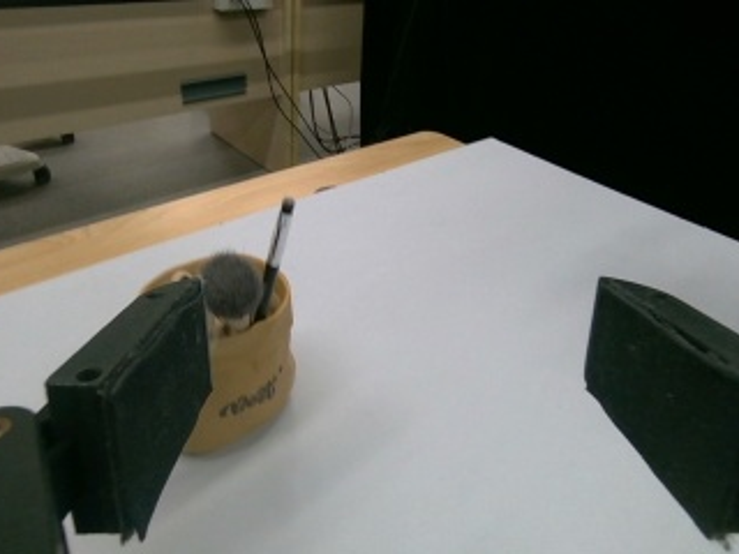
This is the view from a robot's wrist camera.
When you look at this photo, can you tell me which of the two, pixel (617,231) or pixel (162,185), is positioned farther away from the camera that took it? Answer: Of pixel (617,231) and pixel (162,185), the camera is farther from pixel (162,185).
How far away does pixel (333,298) sit from the point where this was shot? Answer: Pixel (333,298) appears at a camera distance of 14.8 inches.
From the viewpoint of this shot, is pixel (151,174) under 37 inches away? Answer: no
Report the depth value at pixel (317,497). Answer: Pixel (317,497) is at a depth of 9.8 inches.
Distance, pixel (151,174) to pixel (737,252)? Answer: A straight line from pixel (151,174) to pixel (737,252) would be 70.0 inches long.
the depth at pixel (737,252)? Answer: The depth of pixel (737,252) is 19.0 inches.
the camera and pixel (280,35) less than 40 inches apart? Answer: no
